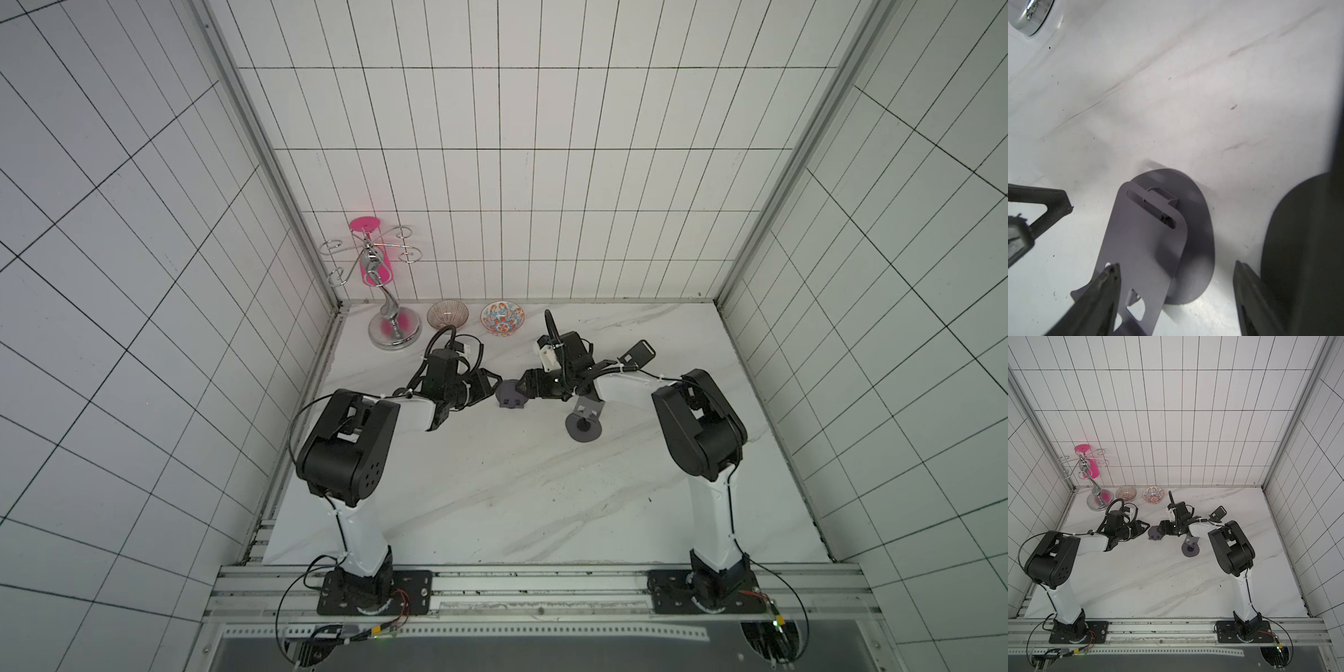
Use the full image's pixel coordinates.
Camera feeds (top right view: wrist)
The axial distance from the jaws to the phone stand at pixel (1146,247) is 0.7 in.
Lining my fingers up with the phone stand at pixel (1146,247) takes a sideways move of 0.7 in left.
